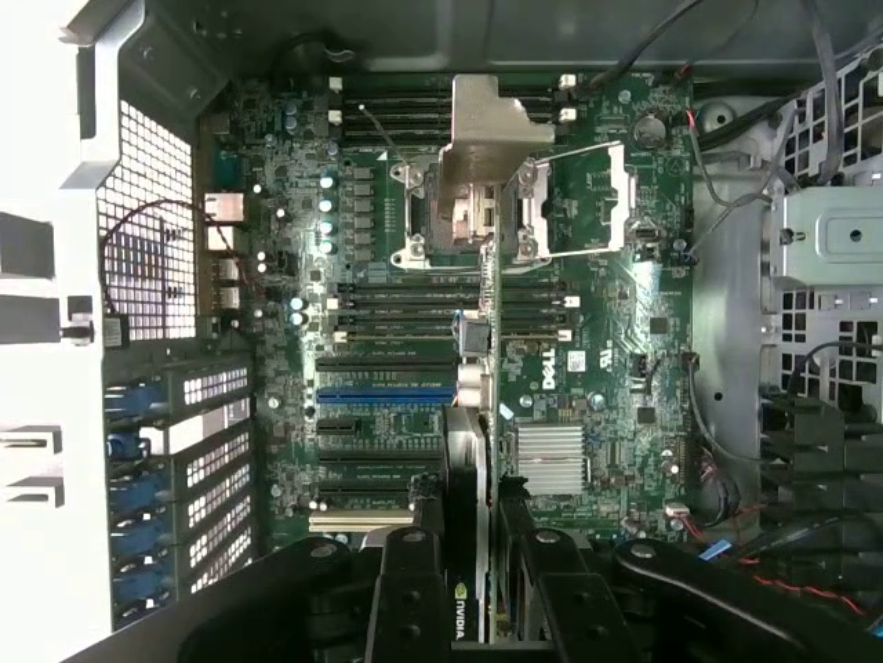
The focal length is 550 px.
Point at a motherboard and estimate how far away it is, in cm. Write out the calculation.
Pixel: (363, 290)
Opposite edges: (235, 314), (689, 303)
Span in the image = sqrt((689 - 235)^2 + (314 - 303)^2) = 454 px
Real span ≈ 29.7 cm
Distance = focal length * real span / span in the image = 550 * 29.7 / 454 = 36.0 cm
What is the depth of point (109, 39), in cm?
22.0
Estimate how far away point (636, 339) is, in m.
0.354
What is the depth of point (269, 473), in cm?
36.2
